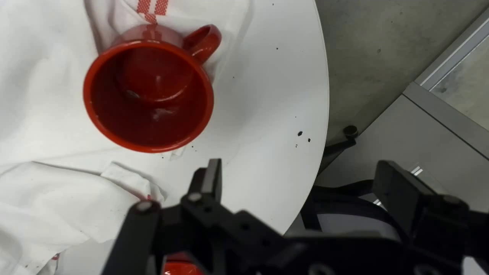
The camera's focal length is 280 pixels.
To place the white tea towel at 65,206 at the red mug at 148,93, the robot would have to move it horizontally to the right in the image.
Toward the white tea towel at 65,206, the red mug must move in the image in this vertical direction: down.
